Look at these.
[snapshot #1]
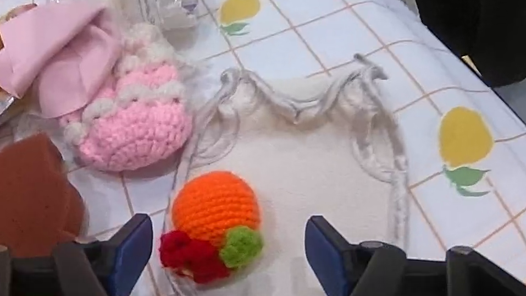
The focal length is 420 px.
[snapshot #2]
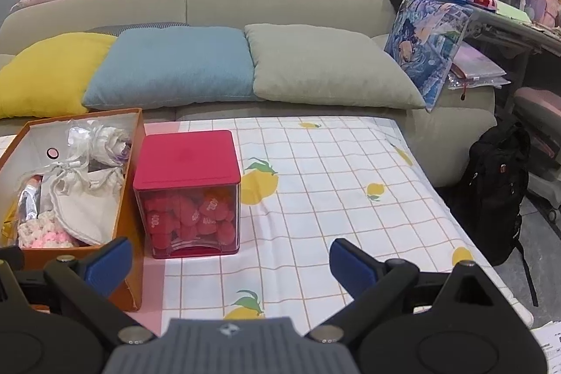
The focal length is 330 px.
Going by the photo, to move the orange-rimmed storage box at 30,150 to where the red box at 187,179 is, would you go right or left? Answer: Right.
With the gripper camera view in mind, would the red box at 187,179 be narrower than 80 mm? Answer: No.
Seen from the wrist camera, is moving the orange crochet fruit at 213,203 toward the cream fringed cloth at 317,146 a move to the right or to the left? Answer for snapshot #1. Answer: Right.
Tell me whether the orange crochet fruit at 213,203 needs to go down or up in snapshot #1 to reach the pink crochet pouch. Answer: Up.
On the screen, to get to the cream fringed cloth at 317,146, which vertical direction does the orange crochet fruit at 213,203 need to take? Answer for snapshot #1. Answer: Up.
